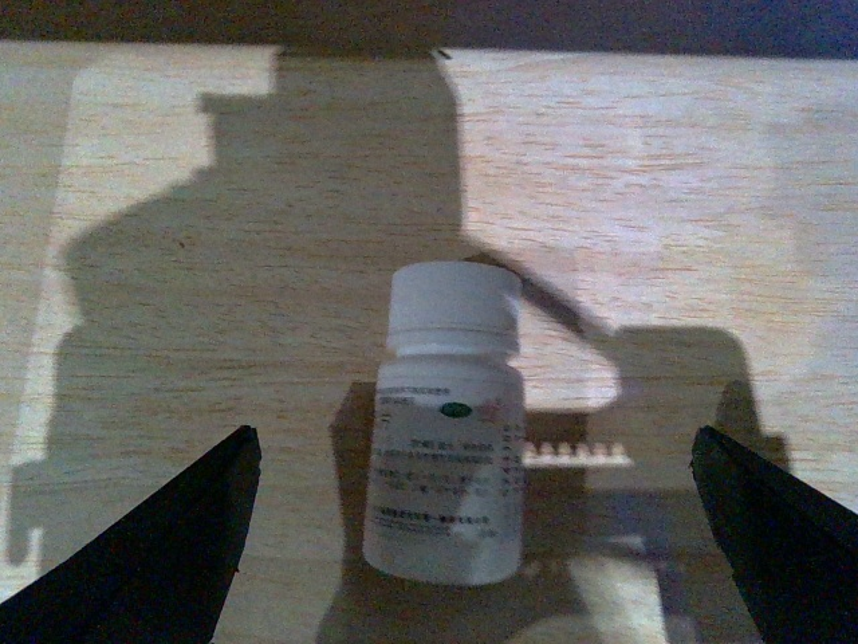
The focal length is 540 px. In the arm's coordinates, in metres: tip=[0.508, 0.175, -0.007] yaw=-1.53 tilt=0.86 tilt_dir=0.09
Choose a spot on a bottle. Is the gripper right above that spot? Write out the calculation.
Bottle: pixel (445, 443)
Where the gripper would land: (471, 448)
Gap right in the image ≈ -0.004 m
Gap up in the image ≈ 0.000 m
Image right, in the arm's axes = (cos(yaw), sin(yaw)) = (cos(-1.53), sin(-1.53)) = (0.041, -0.999)
Image up, in the arm's axes = (-sin(yaw), cos(yaw)) = (0.999, 0.041)
Move = gap right * image right + gap up * image up = -0.004 * (0.041, -0.999) + 0.000 * (0.999, 0.041) = (0.000, 0.004) m
New position = tip + move = (0.508, 0.175) + (0.000, 0.004) = (0.508, 0.179) m
Distance to move = sqrt(0.000^2 + 0.004^2) = 0.004 m
Lined up (within 0.02 m)? 0.004 < 0.02, so yes
